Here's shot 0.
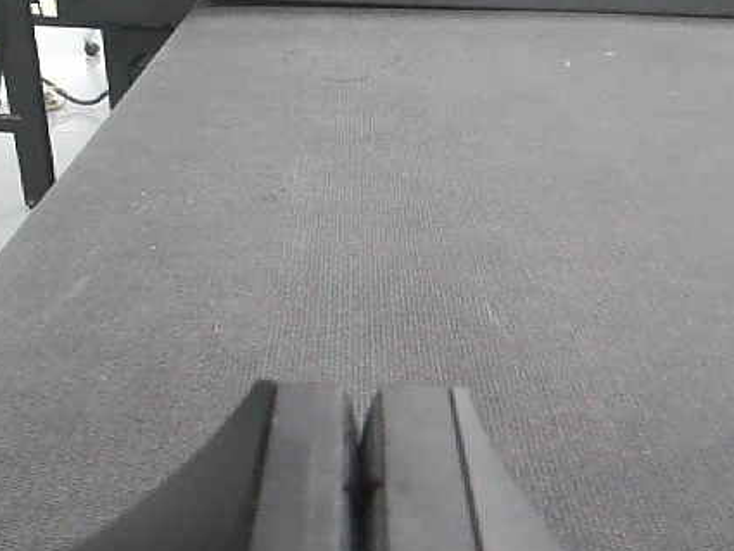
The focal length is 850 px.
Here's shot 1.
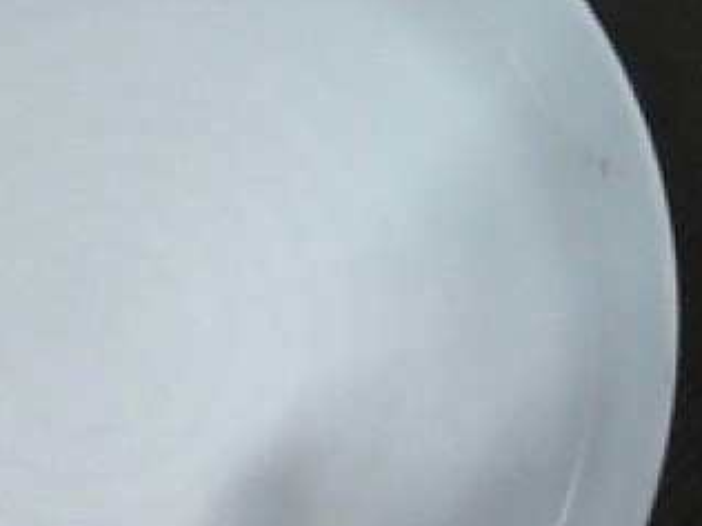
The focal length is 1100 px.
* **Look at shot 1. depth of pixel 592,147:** 16.3 cm
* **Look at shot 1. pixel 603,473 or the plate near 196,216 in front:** pixel 603,473
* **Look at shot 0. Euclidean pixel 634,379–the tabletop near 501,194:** 19.3 cm
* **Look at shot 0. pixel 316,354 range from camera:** 35.3 cm
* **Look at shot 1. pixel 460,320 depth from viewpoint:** 17.5 cm
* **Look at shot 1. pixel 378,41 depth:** 18.6 cm
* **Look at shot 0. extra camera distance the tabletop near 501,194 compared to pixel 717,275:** 8.4 cm
